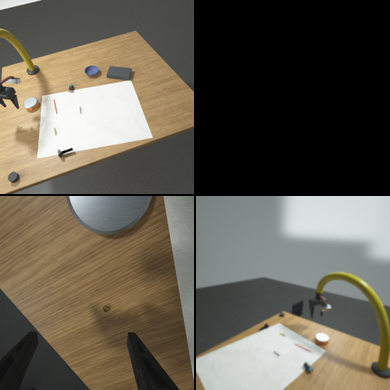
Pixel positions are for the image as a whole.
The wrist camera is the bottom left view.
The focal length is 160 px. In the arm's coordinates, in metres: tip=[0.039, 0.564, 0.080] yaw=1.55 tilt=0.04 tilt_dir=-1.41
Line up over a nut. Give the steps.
Nut: pixel (105, 311)
Where the gripper would land: (91, 281)
Error right in the image ~ 0.022 m
Error up in the image ~ -0.049 m
Image right, in the arm's axes = (cos(yaw), sin(yaw)) = (cos(1.55), sin(1.55)) = (0.021, 1.000)
Image up, in the arm's axes = (-sin(yaw), cos(yaw)) = (-1.000, 0.021)
Move = error right * image right + error up * image up = 0.022 * (0.021, 1.000) + (-0.049) * (-1.000, 0.021) = (0.049, 0.021) m
Goal = tip + move = (0.039, 0.564) + (0.049, 0.021) = (0.088, 0.585) m
Length of the move = sqrt(0.049**2 + 0.021**2) = 0.053 m
Lined up before the move (within 0.02 m)? 0.053 >= 0.02, so no
